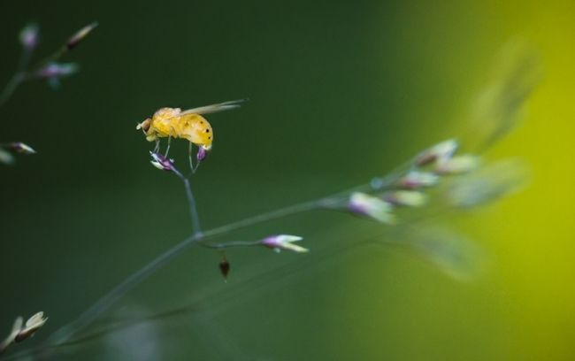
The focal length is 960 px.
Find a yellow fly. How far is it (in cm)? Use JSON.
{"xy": [184, 126], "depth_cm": 4.6}
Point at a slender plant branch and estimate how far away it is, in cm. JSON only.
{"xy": [202, 239], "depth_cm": 4.9}
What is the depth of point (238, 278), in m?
0.066
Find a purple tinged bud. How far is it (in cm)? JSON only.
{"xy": [284, 243], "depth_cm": 4.5}
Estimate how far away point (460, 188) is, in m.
0.054
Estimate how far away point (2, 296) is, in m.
0.063
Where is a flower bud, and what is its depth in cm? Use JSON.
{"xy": [371, 207], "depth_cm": 4.6}
